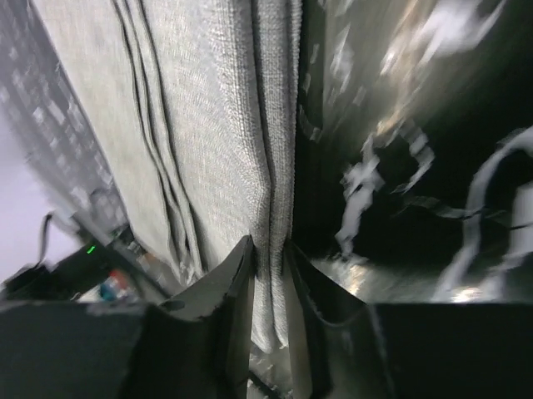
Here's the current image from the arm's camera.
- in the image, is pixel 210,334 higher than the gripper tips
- No.
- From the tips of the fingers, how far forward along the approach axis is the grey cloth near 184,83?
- Looks like 4.5 centimeters.
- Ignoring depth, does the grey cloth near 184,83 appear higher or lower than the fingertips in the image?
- In the image, the grey cloth near 184,83 appears higher than the fingertips.
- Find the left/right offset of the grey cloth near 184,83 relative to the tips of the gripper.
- Just about 3.4 centimeters to the left.
